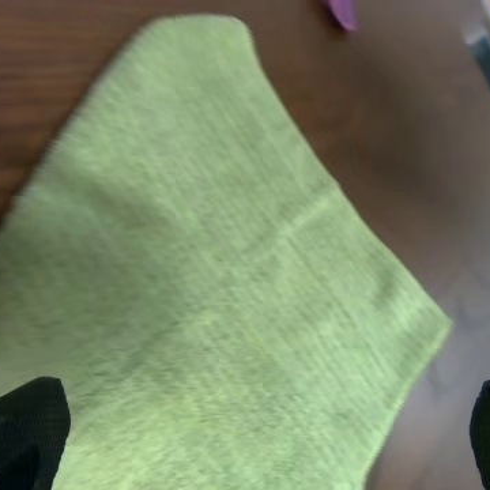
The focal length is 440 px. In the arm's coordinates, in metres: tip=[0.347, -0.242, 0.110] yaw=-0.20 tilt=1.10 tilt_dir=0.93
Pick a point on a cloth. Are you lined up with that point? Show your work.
Cloth: pixel (188, 285)
Going straight down, the gripper lands at: (75, 431)
Offset right in the picture ≈ 0.044 m
Offset up in the picture ≈ 0.074 m
Picture right, in the arm's axes = (cos(yaw), sin(yaw)) = (cos(-0.20), sin(-0.20)) = (0.980, -0.199)
Picture up, in the arm's axes = (-sin(yaw), cos(yaw)) = (0.199, 0.980)
Move = offset right × picture right + offset up × picture up = 0.044 × (0.980, -0.199) + 0.074 × (0.199, 0.980) = (0.058, 0.064) m
Goal = tip + move = (0.347, -0.242) + (0.058, 0.064) = (0.405, -0.178) m
Length of the move = √(0.058² + 0.064²) = 0.086 m
Lined up (within 0.02 m)? 0.086 ≥ 0.02, so no
